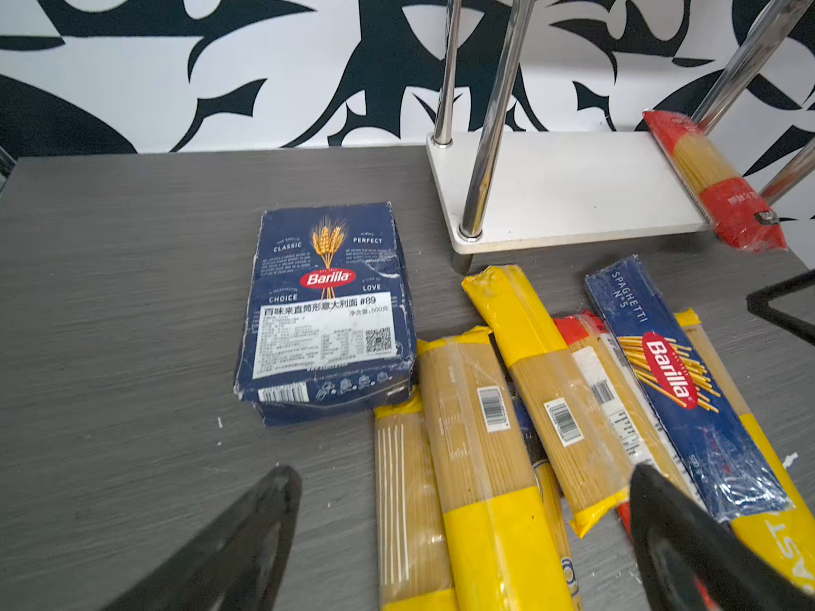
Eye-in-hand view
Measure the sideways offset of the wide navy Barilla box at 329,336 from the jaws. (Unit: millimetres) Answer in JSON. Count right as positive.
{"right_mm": -111}

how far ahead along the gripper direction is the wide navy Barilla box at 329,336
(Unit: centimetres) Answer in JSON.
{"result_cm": 19.4}

